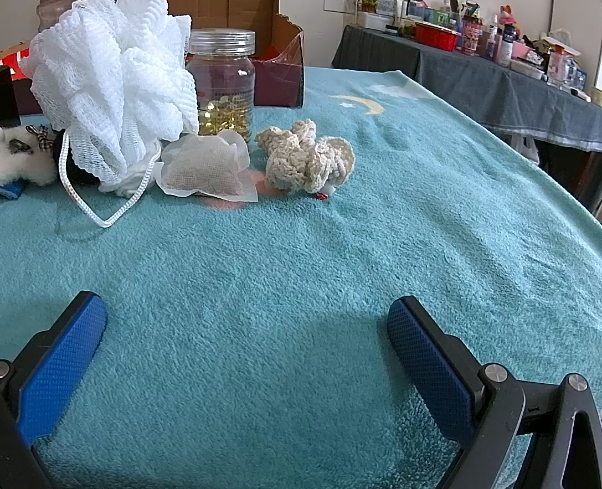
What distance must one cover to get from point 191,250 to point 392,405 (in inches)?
3.76

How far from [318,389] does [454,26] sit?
1501 millimetres

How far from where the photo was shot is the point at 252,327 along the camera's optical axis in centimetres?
10.9

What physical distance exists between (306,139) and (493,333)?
0.14 metres

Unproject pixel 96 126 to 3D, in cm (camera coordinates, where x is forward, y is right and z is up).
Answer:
(11.9, -8.6, 4.9)

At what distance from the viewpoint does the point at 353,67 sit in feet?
3.68

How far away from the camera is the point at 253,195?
16.6cm

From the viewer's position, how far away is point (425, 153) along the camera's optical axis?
0.24m

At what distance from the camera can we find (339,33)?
1.22 meters

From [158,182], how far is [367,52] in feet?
3.52

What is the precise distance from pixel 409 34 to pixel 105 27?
1240mm

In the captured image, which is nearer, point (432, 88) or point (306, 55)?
point (432, 88)

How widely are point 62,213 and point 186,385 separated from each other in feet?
0.37

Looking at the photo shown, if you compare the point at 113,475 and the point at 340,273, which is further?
the point at 340,273

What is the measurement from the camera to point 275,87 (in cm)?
27.6

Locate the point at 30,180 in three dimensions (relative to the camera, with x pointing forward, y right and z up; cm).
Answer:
(14.3, -14.8, 3.2)

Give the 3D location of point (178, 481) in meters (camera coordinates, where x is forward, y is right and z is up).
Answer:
(0.067, -0.027, -0.061)

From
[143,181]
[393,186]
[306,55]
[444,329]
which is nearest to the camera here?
[444,329]

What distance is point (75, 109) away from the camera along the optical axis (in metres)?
0.11

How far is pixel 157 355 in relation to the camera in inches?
3.72

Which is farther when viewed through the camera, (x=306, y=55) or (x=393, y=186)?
(x=306, y=55)

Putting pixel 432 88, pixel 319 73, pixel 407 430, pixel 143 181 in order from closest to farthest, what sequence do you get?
1. pixel 407 430
2. pixel 143 181
3. pixel 319 73
4. pixel 432 88

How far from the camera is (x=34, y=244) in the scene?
4.68 inches
